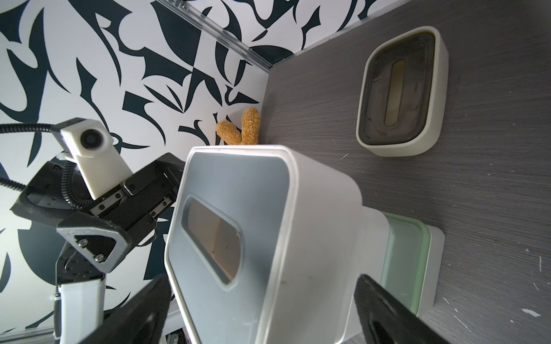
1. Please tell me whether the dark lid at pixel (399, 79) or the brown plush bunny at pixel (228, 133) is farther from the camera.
brown plush bunny
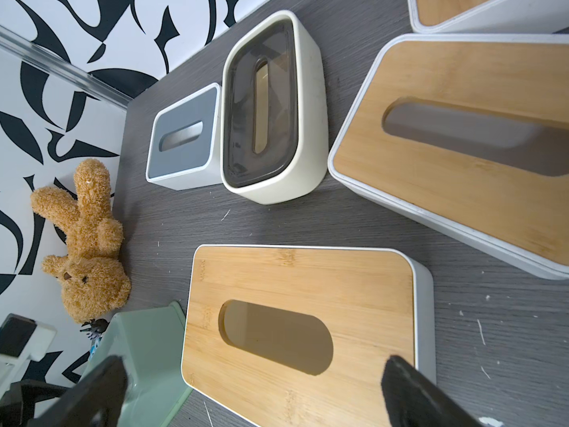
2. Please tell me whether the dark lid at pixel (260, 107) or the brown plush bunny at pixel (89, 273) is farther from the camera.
brown plush bunny
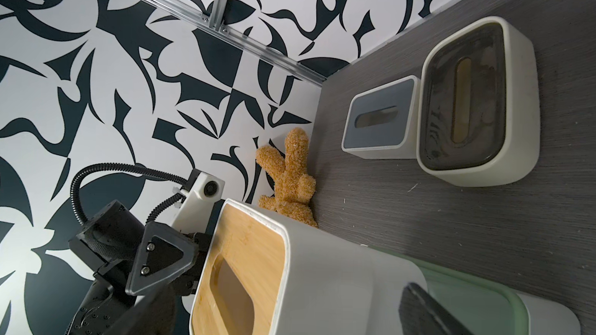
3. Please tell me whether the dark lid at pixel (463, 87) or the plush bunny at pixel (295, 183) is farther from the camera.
plush bunny
